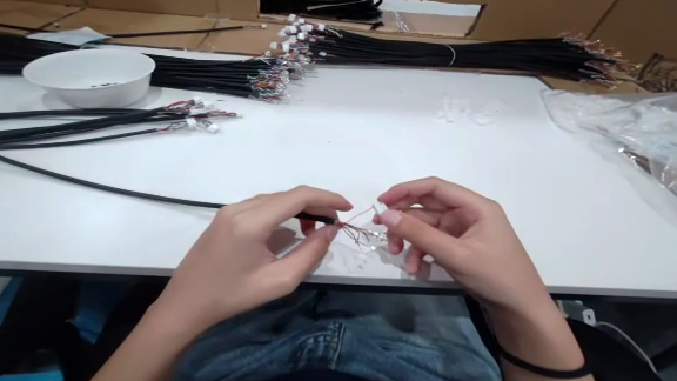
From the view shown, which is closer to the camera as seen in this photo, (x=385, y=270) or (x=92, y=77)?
(x=385, y=270)

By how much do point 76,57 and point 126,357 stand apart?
364mm

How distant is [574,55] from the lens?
1.837 feet

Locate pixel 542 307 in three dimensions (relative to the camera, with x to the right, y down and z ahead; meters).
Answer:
(0.117, 0.087, 0.228)

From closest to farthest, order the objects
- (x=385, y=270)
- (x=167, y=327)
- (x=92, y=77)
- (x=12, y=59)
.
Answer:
(x=167, y=327) → (x=385, y=270) → (x=92, y=77) → (x=12, y=59)

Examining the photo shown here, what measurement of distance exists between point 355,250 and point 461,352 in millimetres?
188

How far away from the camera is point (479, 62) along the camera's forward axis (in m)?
0.55

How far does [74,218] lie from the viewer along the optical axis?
27.6cm

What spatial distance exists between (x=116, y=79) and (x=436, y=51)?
0.43 meters

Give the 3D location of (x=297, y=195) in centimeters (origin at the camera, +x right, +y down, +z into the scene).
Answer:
(-2.4, 0.3, 21.7)

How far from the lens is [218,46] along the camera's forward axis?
0.53 meters

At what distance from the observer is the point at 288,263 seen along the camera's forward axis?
0.727 feet

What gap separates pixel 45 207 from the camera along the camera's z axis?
0.28m

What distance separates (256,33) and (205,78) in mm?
218

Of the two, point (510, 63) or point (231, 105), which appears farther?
point (510, 63)

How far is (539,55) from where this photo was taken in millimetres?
547

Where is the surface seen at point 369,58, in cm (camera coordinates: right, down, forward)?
(4.7, -26.3, 52.5)

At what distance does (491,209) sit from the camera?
9.32 inches

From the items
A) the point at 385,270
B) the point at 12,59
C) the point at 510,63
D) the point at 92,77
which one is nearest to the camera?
the point at 385,270

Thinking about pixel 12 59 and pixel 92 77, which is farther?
pixel 12 59

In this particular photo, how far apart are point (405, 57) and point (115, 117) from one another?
40.3 cm

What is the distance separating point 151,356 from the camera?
0.714 ft

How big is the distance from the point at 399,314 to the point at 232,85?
1.229 feet
